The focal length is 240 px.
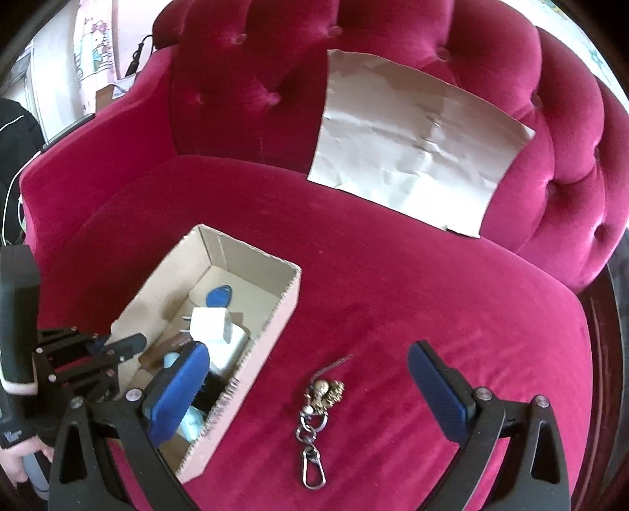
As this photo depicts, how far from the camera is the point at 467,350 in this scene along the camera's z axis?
23.0 centimetres

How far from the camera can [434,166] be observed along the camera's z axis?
317 millimetres

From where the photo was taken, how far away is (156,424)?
0.056 m

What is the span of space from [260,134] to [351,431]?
0.487 meters

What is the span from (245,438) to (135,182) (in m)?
0.535

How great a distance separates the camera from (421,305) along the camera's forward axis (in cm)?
26.4

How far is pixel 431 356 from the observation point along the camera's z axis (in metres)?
0.089

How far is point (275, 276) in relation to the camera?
231 millimetres

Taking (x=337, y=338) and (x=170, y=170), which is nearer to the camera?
(x=337, y=338)

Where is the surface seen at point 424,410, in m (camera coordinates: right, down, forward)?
(0.116, 0.140, 0.197)

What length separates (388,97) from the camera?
0.262 meters

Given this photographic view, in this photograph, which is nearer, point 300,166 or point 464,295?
point 464,295

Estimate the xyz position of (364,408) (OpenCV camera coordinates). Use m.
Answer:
(0.052, 0.130, 0.202)

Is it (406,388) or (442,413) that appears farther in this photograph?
(406,388)

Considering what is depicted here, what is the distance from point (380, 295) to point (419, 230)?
0.139 metres

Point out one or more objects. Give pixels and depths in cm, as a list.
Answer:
- metal keychain (319, 416): 19.6 cm

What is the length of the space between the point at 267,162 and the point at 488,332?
473 mm

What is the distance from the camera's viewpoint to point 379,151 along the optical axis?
0.338 m
